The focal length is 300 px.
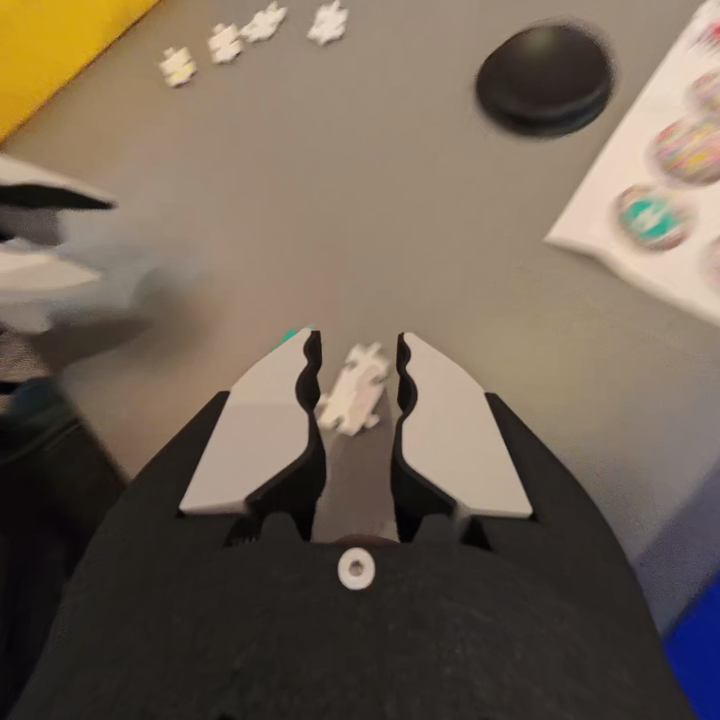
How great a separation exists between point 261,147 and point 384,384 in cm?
21.6

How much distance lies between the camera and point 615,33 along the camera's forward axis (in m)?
0.21

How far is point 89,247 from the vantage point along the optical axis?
0.25 meters

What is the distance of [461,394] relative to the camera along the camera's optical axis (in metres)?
0.09

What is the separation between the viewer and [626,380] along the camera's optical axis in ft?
0.57

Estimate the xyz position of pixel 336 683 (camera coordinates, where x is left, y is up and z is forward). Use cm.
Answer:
(0.3, -4.1, 3.8)

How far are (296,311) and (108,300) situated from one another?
15.7 cm

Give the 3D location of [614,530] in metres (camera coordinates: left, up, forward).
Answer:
(-0.136, -0.091, 0.162)

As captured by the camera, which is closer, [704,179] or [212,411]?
[212,411]

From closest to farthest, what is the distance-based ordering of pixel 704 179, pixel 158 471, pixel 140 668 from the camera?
pixel 140 668, pixel 158 471, pixel 704 179

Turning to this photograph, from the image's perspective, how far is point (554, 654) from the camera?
0.135 feet

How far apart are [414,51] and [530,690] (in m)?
0.35

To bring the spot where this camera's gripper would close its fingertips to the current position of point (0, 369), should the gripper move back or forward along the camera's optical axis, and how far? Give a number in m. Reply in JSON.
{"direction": "forward", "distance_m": 0.932}

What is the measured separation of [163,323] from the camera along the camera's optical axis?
22.9cm

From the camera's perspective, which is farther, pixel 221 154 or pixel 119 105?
pixel 119 105

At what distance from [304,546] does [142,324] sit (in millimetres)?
246

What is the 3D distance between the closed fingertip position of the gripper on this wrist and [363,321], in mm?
64

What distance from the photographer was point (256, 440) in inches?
2.99

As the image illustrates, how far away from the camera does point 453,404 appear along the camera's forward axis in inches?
3.47

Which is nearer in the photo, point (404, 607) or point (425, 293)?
point (404, 607)

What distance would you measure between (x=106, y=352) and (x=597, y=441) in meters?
0.34

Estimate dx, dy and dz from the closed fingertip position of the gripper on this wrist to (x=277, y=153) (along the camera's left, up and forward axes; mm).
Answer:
(65, 154, 98)

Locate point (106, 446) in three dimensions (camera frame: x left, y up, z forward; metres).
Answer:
(0.183, -0.063, 0.218)

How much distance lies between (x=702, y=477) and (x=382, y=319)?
0.19m

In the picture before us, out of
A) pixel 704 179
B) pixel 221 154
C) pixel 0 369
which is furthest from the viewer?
pixel 0 369

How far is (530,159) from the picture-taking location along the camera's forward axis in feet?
0.68

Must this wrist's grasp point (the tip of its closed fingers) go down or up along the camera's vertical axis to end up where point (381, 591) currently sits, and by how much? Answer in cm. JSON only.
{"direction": "down", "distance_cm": 4.6}
